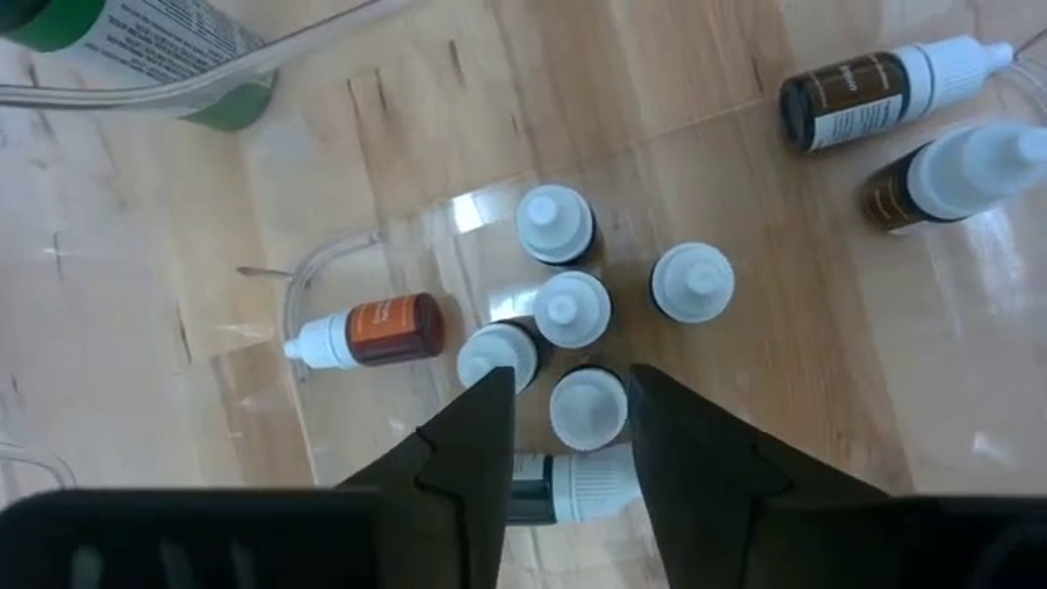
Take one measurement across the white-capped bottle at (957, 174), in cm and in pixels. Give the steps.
Real size ≈ 1.7 cm
Edges: (942, 138), (973, 214)
Size in pixels = √((973 - 942)² + (214 - 138)²) = 82 px
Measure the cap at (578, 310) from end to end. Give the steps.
Real size ≈ 1.8 cm
Edges: (534, 310), (611, 310)
Size in pixels = 611 - 534 = 77 px
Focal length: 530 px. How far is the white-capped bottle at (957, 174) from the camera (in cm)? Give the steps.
Depth = focal length × real size / size in pixels = 530 × 1.7 / 82 = 11.0 cm
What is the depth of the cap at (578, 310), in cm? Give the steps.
Depth = focal length × real size / size in pixels = 530 × 1.8 / 77 = 12.4 cm
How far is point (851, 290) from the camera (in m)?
0.14
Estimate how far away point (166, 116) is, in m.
0.19
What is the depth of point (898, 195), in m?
0.12
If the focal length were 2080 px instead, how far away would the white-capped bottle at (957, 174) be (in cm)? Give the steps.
Depth = focal length × real size / size in pixels = 2080 × 1.7 / 82 = 43.1 cm
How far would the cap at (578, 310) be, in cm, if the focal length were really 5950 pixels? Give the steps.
Depth = focal length × real size / size in pixels = 5950 × 1.8 / 77 = 139.1 cm
